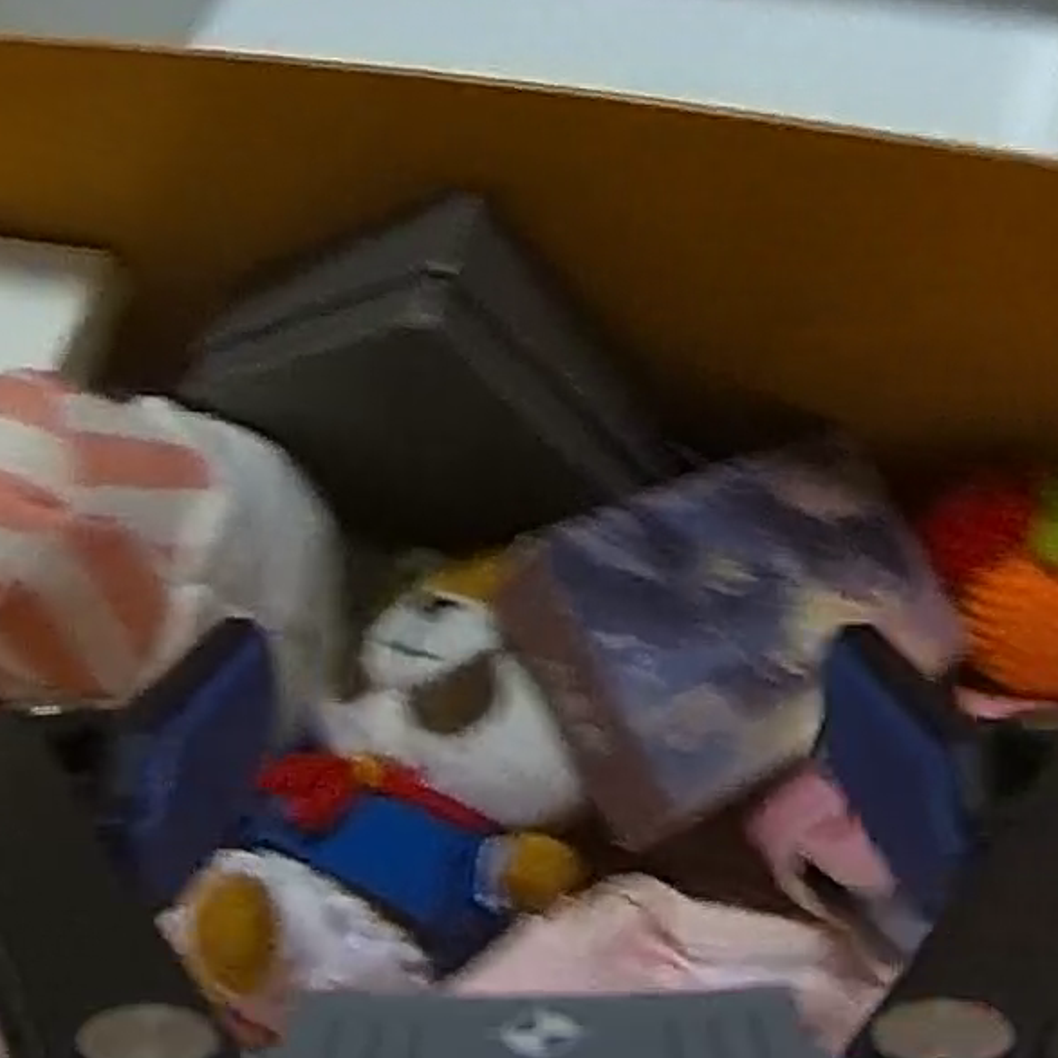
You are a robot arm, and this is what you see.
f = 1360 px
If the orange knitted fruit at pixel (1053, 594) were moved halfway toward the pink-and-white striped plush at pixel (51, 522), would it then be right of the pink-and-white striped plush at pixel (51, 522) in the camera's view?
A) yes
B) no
A
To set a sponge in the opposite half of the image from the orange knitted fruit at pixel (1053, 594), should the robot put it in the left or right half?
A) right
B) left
B
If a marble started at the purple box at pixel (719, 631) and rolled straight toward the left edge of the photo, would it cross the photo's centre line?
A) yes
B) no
A
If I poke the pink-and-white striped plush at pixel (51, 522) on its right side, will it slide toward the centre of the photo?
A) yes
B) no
B
